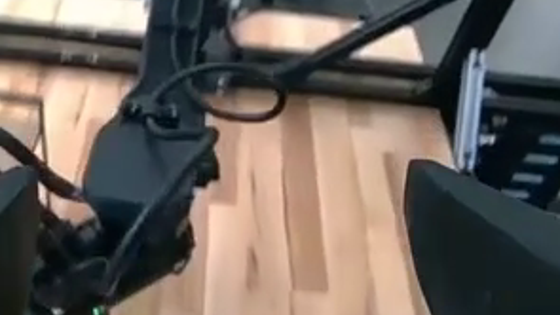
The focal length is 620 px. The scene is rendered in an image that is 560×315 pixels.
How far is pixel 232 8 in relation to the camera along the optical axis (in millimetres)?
948

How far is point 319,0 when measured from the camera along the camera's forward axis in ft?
7.755

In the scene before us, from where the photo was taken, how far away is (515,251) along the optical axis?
83 mm

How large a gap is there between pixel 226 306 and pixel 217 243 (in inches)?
2.94

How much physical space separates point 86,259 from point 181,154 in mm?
85

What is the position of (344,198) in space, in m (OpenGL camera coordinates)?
(0.074, -0.048, -0.786)

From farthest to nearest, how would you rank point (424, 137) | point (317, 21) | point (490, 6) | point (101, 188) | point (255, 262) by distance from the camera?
point (317, 21) → point (424, 137) → point (490, 6) → point (255, 262) → point (101, 188)

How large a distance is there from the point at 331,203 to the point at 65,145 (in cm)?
33.5

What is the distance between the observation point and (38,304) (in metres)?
0.334

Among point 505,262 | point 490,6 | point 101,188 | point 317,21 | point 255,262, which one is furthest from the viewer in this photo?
point 317,21

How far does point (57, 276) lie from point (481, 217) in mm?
284

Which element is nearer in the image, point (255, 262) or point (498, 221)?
point (498, 221)

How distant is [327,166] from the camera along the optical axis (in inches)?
31.99

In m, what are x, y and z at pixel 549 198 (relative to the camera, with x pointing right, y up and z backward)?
(0.405, -0.058, -1.055)

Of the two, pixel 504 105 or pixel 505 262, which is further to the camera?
pixel 504 105

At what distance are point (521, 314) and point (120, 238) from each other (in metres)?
0.292

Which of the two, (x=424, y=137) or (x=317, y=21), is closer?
(x=424, y=137)

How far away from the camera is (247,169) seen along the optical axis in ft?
2.569

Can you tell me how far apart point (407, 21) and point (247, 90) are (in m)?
0.228

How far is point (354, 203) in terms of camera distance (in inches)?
30.81

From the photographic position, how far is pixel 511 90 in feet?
3.182

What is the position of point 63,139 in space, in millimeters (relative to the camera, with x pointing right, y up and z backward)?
(-274, 21, -750)

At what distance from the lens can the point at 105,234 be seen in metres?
0.351
